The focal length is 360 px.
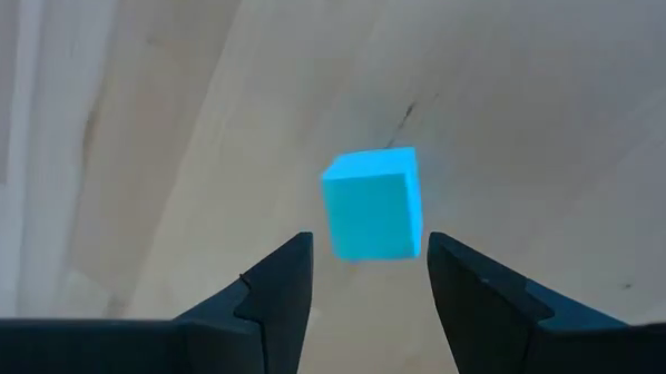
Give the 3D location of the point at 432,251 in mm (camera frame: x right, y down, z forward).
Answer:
(28, 18, 100)

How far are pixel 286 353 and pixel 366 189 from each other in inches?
2.28

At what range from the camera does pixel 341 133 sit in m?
0.144

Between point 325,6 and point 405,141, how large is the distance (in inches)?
2.26

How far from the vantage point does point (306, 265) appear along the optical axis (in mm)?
100

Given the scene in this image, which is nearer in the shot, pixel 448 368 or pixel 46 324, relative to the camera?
pixel 46 324

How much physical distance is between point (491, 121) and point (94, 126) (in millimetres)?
181

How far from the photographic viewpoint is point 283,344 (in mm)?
76

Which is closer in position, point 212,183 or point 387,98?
point 387,98

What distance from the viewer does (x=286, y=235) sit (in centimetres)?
16.9

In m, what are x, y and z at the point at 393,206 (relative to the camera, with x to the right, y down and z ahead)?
(0.020, 0.006, 0.120)

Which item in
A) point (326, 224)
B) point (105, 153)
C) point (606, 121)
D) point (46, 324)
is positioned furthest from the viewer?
point (105, 153)

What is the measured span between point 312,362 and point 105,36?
0.613 ft

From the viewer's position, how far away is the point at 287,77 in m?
0.142

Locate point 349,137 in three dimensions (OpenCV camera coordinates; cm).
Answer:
(0.6, -2.0, 14.4)

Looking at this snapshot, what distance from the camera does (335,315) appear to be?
177 millimetres

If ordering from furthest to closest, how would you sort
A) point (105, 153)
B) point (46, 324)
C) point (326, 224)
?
1. point (105, 153)
2. point (326, 224)
3. point (46, 324)

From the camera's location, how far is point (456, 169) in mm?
137

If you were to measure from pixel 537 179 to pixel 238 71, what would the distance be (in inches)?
4.81

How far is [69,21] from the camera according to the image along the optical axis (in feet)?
0.527

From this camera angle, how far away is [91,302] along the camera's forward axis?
227mm

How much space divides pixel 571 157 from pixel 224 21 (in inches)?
5.45

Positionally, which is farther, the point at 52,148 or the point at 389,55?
the point at 52,148
